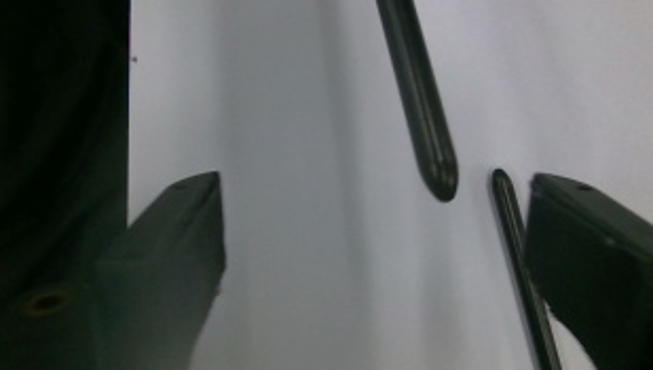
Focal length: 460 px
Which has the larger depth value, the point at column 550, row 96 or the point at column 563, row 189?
the point at column 550, row 96
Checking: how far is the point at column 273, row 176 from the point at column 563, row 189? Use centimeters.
11.3 cm
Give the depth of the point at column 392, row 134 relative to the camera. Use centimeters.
17.1 cm
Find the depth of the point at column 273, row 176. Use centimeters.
17.8 cm
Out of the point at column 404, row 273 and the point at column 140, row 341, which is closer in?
the point at column 140, row 341
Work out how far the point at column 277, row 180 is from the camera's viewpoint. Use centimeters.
17.8 cm
